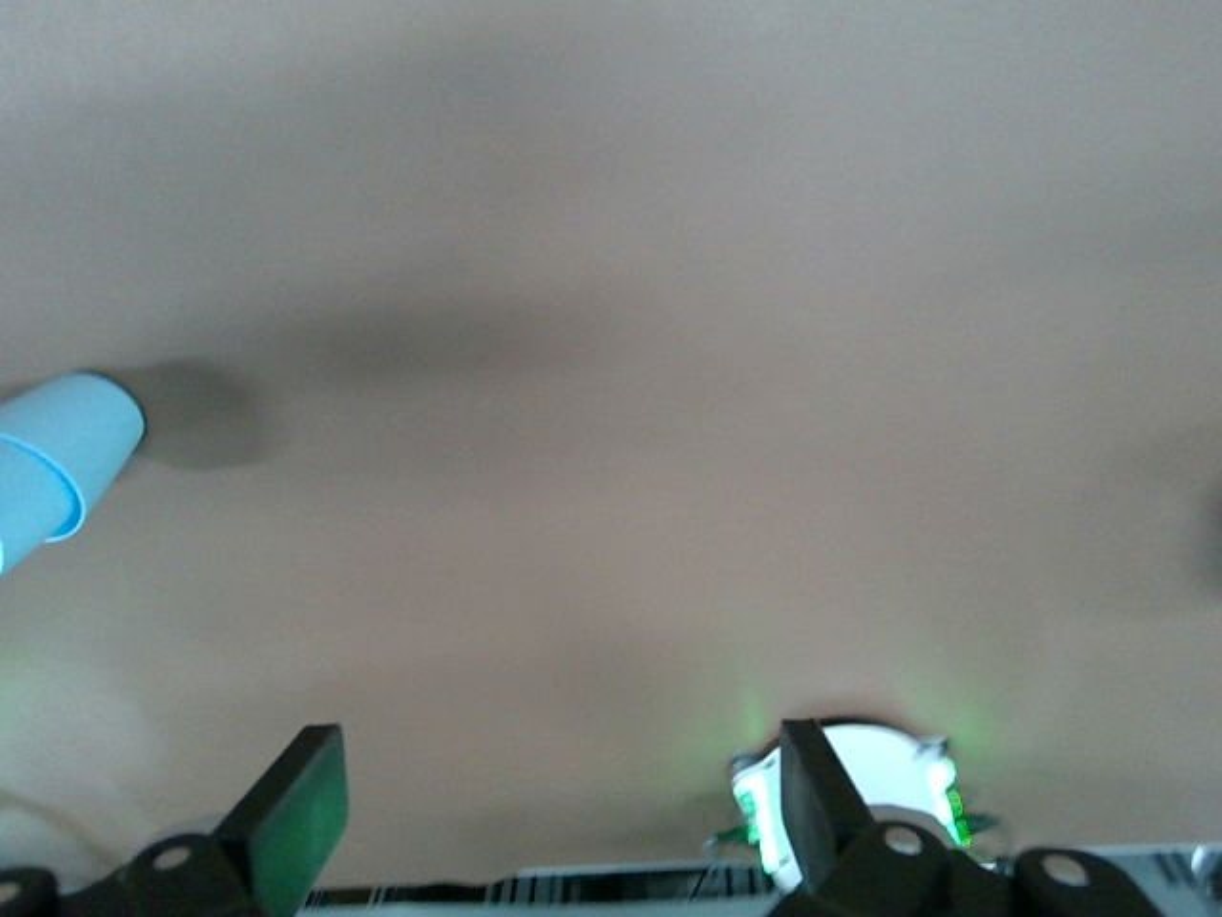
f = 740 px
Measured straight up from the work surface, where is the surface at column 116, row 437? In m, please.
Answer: 0.034
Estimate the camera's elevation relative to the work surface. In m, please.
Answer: 0.385
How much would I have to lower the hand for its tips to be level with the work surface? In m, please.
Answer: 0.288
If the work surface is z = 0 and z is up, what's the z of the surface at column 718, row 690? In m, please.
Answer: 0.000
